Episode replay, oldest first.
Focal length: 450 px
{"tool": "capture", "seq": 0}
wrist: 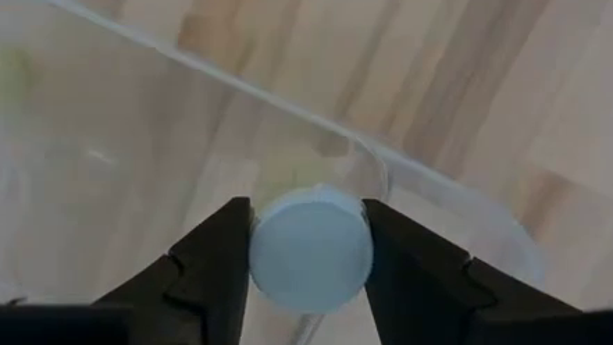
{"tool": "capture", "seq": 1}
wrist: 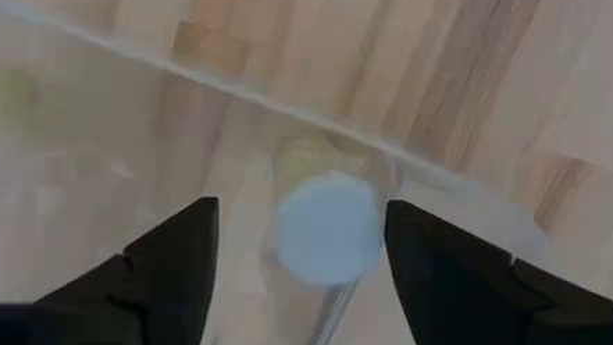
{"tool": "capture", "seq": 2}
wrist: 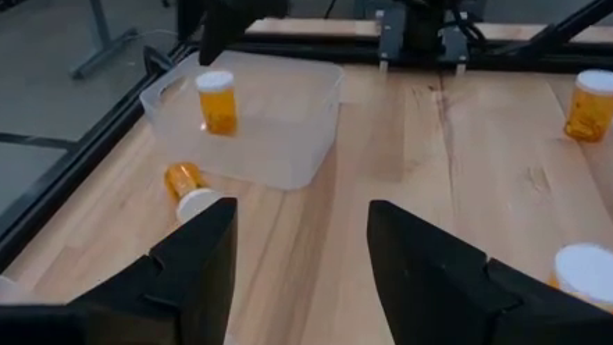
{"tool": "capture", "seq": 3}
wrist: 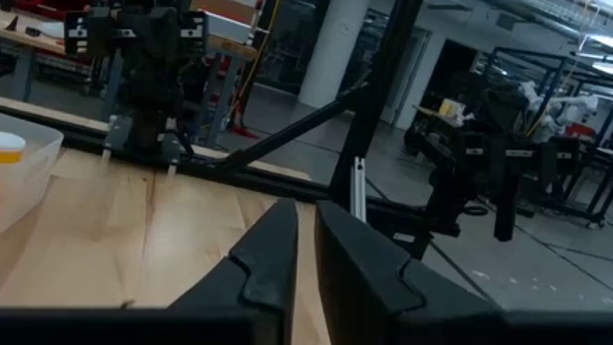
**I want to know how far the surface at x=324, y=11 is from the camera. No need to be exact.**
5426 millimeters

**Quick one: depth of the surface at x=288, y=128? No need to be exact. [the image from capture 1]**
166 millimeters

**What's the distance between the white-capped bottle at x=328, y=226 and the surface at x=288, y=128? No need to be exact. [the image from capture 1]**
67 millimeters

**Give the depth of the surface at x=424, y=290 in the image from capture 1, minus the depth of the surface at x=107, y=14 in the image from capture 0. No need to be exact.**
-58 millimeters

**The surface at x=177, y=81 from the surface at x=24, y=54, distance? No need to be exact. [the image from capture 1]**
55 millimeters

